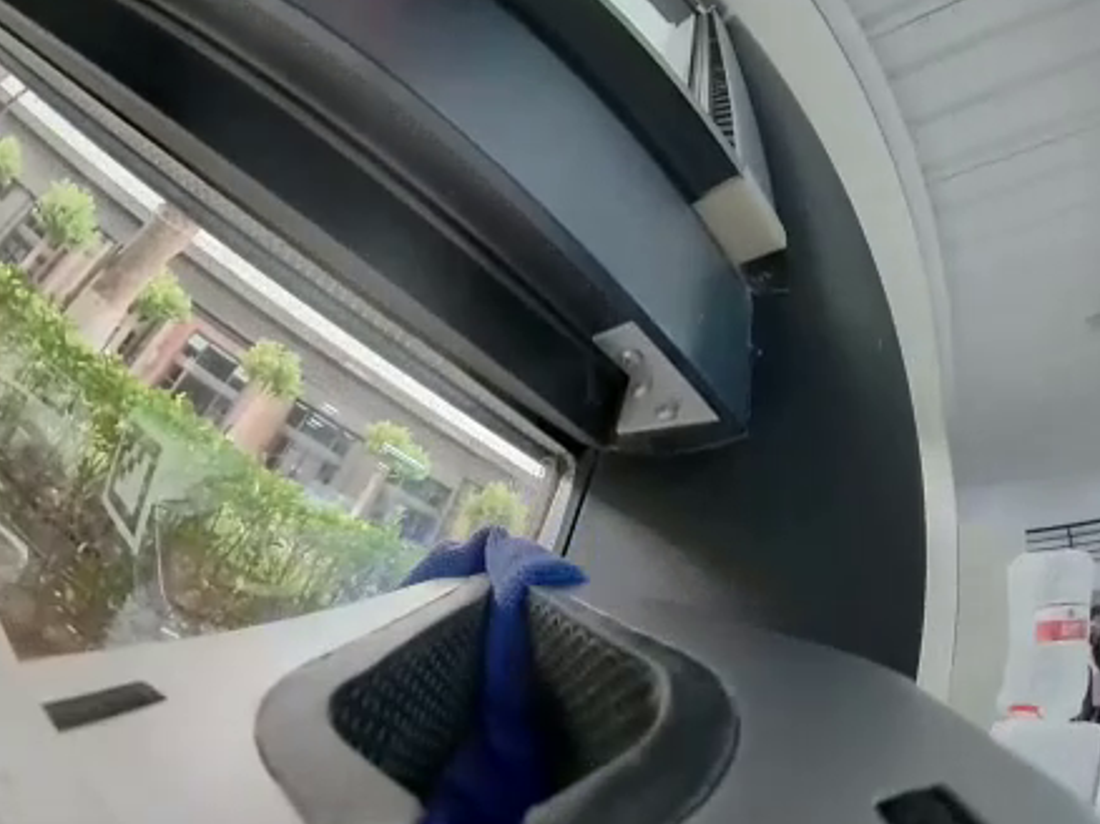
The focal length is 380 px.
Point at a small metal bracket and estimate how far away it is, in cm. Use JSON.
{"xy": [664, 403], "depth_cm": 13.5}
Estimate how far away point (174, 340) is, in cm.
10.7
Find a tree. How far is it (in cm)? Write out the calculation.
Pixel: (496, 506)
Edges: (461, 512), (523, 506)
Apparent size = √((523 - 461)² + (512 - 506)²) = 62 px
Physical size ≈ 2.8 cm
Distance = focal length · physical size / apparent size = 380 · 2.8 / 62 = 17.2 cm
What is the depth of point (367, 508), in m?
0.136
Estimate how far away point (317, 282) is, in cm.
12.3
